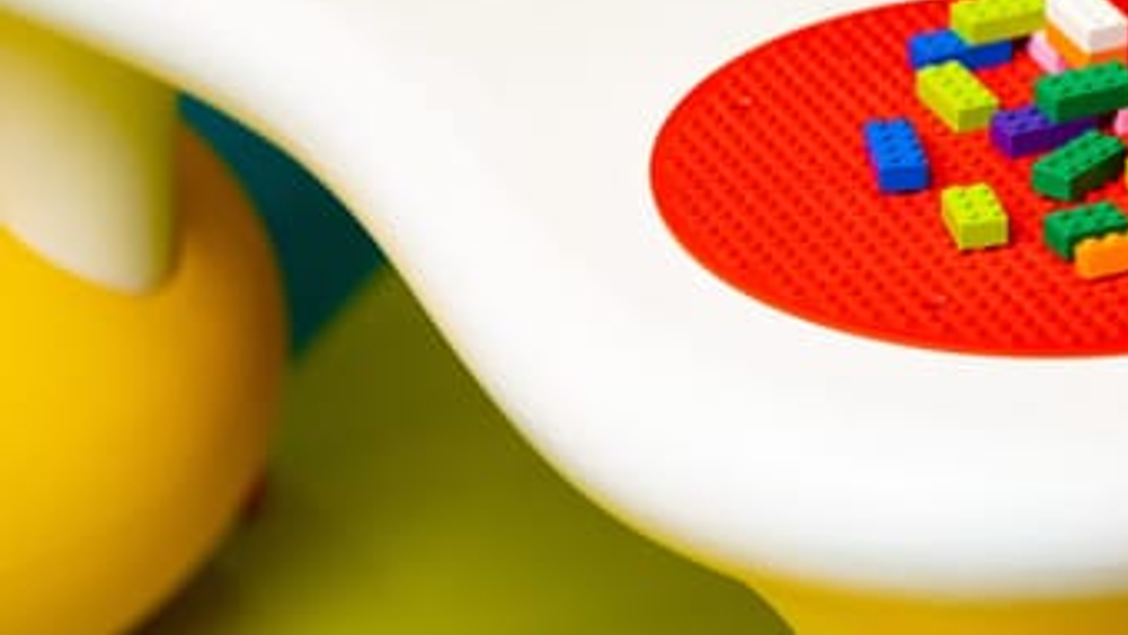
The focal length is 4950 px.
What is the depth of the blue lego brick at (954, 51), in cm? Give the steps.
Endpoints: (907, 49), (1013, 50)
True size ≈ 3.4 cm
Size in the image = √((1013 - 907)² + (50 - 49)²) = 106 px
Depth = focal length · true size / size in the image = 4950 · 3.4 / 106 = 158.8 cm
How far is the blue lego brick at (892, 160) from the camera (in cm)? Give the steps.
Endpoints: (896, 118), (896, 194)
True size ≈ 2.3 cm
Size in the image = 194 - 118 = 76 px
Depth = focal length · true size / size in the image = 4950 · 2.3 / 76 = 149.8 cm
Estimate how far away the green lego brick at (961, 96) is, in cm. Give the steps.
Endpoints: (921, 68), (986, 128)
True size ≈ 2.8 cm
Size in the image = √((986 - 921)² + (128 - 68)²) = 88 px
Depth = focal length · true size / size in the image = 4950 · 2.8 / 88 = 157.5 cm
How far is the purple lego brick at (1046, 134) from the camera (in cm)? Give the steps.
Endpoints: (990, 137), (1095, 121)
True size ≈ 3.3 cm
Size in the image = √((1095 - 990)² + (137 - 121)²) = 106 px
Depth = focal length · true size / size in the image = 4950 · 3.3 / 106 = 154.1 cm
